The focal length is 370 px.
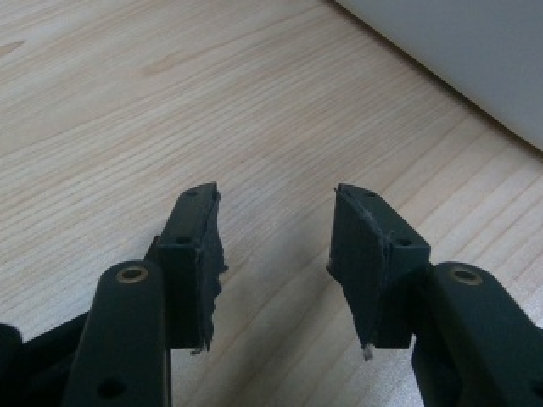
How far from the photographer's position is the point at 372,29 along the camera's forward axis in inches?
6.73

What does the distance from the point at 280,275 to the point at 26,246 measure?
0.084 m

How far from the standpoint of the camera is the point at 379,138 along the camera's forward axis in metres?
0.141

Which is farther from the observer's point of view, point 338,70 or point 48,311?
point 338,70

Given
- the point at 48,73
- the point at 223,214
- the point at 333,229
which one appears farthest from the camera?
the point at 48,73

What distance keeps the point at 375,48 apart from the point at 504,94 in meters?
0.056

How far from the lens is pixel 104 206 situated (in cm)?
12.3

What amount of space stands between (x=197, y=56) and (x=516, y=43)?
0.382ft

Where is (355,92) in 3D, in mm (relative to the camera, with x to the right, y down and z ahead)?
(34, -45, 152)

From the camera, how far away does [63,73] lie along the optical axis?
15.2 cm

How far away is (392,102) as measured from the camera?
0.492 feet

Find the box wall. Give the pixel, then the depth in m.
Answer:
(503, 58), 0.128 m

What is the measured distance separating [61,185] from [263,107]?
0.081 m

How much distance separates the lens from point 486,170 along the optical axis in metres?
0.136

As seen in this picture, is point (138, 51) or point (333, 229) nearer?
point (333, 229)

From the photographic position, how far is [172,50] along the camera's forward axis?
161mm

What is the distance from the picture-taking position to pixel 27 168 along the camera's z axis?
0.129 meters

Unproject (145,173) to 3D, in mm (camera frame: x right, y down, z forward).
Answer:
(-46, -11, 130)
